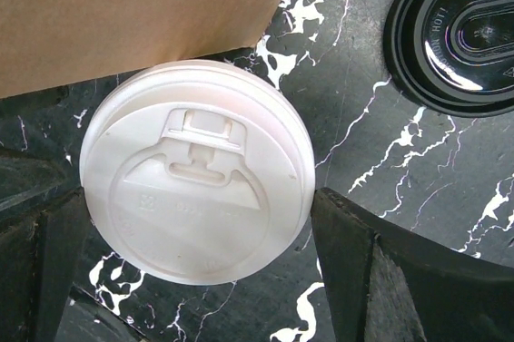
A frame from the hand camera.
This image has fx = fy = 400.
Please estimate the fingertips' distance from the white sip lid near 197,157. Use mm.
Approx. 20 millimetres
The black lid near 486,22 sideways from the fingers: how far? Use mm.
Right: 141 millimetres
What's the forward offset of the black lid near 486,22 from the fingertips along the tool axis? Use mm.
Approx. 87 millimetres
